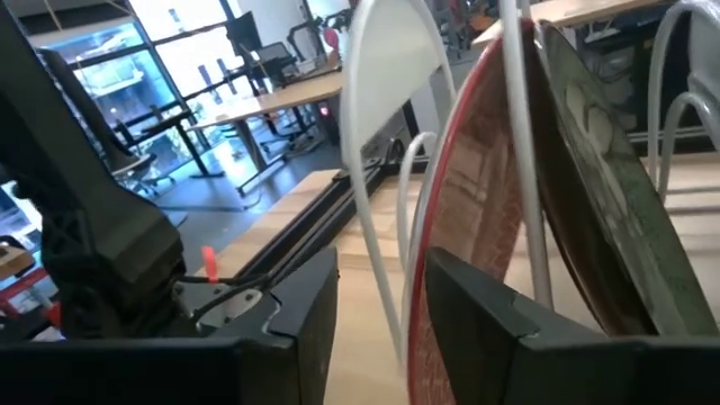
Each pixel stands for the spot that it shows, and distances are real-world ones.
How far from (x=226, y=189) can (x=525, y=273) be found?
150.07 inches

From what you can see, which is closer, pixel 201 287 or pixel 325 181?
pixel 201 287

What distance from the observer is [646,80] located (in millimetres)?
1822

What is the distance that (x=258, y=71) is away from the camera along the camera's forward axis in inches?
143.41

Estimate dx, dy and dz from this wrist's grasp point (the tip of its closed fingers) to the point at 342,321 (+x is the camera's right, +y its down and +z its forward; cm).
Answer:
(-2.4, 9.1, 21.8)

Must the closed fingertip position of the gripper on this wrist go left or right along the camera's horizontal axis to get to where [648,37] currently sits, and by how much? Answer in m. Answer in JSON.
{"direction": "right", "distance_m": 1.386}

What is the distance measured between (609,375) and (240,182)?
3.791 meters

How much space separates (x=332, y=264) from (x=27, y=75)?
256mm

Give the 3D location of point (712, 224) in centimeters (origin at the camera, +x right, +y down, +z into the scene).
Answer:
(27.2, 2.0, 27.6)

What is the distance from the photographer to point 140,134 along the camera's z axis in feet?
11.804

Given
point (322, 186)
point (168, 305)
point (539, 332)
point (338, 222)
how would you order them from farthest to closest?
point (322, 186), point (338, 222), point (168, 305), point (539, 332)

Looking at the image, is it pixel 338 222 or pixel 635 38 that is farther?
pixel 635 38

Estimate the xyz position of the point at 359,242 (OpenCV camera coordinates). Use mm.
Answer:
(2, 51, 432)

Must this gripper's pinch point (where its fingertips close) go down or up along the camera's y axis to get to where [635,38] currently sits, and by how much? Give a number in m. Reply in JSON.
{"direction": "up", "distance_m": 0.798}

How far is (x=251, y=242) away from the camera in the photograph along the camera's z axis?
53.1 cm

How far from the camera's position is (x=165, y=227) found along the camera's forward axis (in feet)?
0.953

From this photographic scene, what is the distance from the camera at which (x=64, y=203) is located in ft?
0.794

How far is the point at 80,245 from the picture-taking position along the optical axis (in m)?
0.243

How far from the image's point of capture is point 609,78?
1.908 m

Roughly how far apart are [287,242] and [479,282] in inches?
15.77

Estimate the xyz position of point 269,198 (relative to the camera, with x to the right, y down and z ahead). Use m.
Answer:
(-0.772, -0.003, 3.187)

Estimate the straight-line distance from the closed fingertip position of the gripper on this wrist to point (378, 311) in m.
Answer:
0.229

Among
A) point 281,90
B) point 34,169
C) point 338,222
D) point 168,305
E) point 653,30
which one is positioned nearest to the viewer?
point 34,169

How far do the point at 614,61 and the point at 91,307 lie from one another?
2326mm

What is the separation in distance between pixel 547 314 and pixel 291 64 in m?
3.878

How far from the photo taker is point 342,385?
0.269 metres

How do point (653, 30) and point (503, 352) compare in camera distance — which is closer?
point (503, 352)
